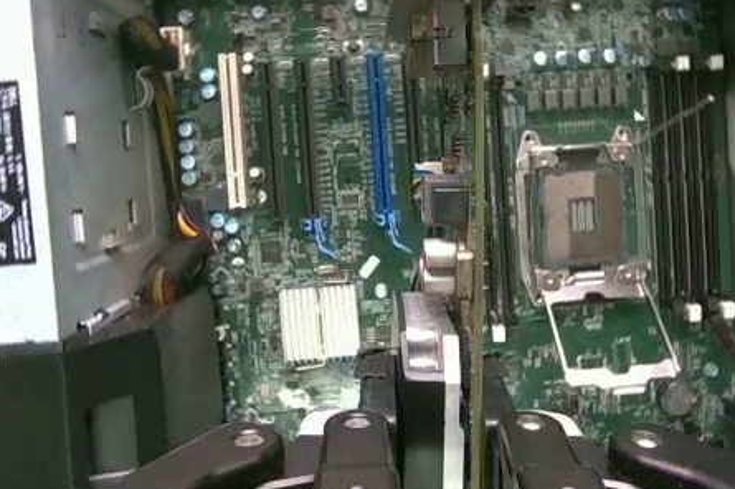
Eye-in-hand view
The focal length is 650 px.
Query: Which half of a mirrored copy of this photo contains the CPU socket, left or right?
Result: left
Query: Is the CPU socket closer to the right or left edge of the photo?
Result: right
